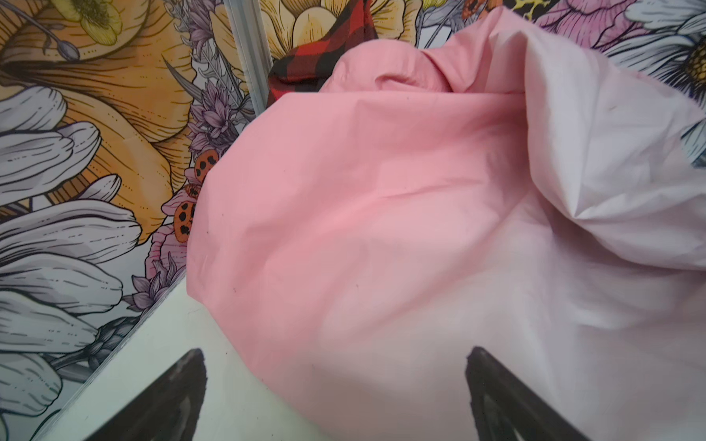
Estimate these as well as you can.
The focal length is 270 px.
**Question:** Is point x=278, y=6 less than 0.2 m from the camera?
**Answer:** No.

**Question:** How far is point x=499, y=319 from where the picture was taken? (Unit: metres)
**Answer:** 0.152 m.

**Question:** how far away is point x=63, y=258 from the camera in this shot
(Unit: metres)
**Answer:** 0.242 m.

